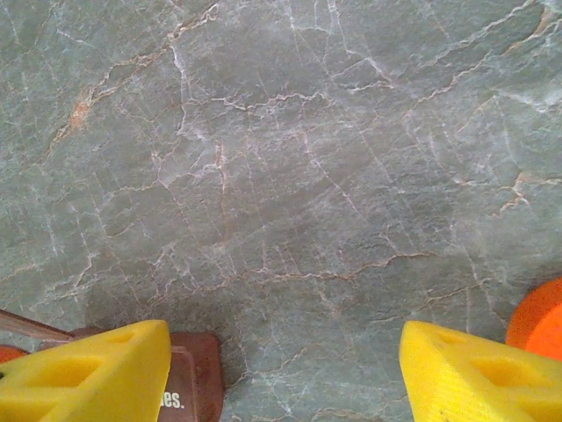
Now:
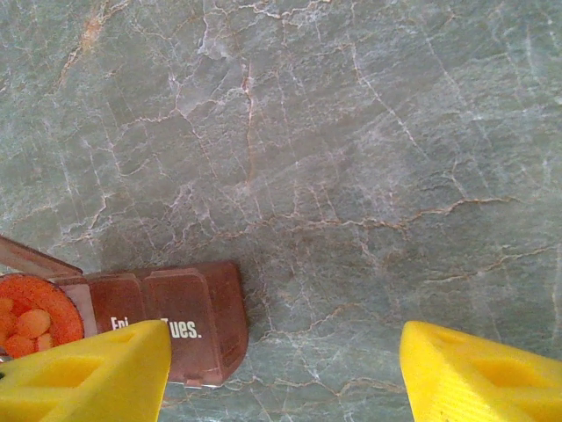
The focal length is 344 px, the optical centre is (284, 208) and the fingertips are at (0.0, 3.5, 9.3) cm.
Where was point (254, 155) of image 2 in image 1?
[228, 220]
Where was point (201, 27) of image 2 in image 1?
[180, 114]
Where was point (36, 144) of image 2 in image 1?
[22, 208]
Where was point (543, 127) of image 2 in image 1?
[447, 199]
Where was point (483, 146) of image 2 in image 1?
[407, 213]
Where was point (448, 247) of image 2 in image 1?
[387, 293]
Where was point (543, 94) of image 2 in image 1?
[444, 175]
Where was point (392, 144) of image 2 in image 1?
[339, 211]
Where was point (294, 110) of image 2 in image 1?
[260, 183]
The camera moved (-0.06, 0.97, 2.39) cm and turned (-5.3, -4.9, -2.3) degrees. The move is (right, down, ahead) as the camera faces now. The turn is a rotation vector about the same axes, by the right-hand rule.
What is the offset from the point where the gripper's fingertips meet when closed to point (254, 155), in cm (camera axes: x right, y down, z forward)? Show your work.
Same point in image 1: (228, 220)
Lens distortion: small
With the camera's turn undone = (228, 220) rotated by (5.3, 4.9, 2.3) degrees = (258, 187)
Disparity in y = 187 - 155 = 32 px
Pixels from centre = 187 - 208 = -21 px
Depth = (focal length × move down - pixels from centre × move ahead) / disparity = (344 × 0.97 - (-21) × 2.39) / 32 = (333.68 - (-50.19)) / 32 = 383.87 / 32 = 12.0 cm
Right of the camera = (x - centre x) × depth / focal length = (254 - 284) × 12.0 / 344 = -1.0 cm
Down from the camera = (y - centre y) × depth / focal length = (155 - 208) × 12.0 / 344 = -1.8 cm
From the fingertips = (right, down, depth) - fingertips = (-1.0, -1.8, 12.0) - (0.0, 3.5, 9.3) = (-1.0, -5.3, 2.7) cm
Would the fingertips close on that exact spot? no
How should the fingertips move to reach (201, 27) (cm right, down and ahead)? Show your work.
Same point in image 1: (180, 114)
Lens distortion: small
With the camera's turn undone = (180, 114) rotated by (5.3, 4.9, 2.3) degrees = (213, 78)
Disparity in y = 78 - 27 = 51 px
Pixels from centre = 78 - 208 = -130 px
Depth = (focal length × move down - pixels from centre × move ahead) / disparity = (344 × 0.97 - (-130) × 2.39) / 51 = (333.68 - (-310.7)) / 51 = 644.38 / 51 = 12.6 cm
Right of the camera = (x - centre x) × depth / focal length = (201 - 284) × 12.6 / 344 = -3.0 cm
Down from the camera = (y - centre y) × depth / focal length = (27 - 208) × 12.6 / 344 = -6.6 cm
From the fingertips = (right, down, depth) - fingertips = (-3.0, -6.6, 12.6) - (0.0, 3.5, 9.3) = (-3.0, -10.1, 3.3) cm
Would the fingertips close on that exact spot? no
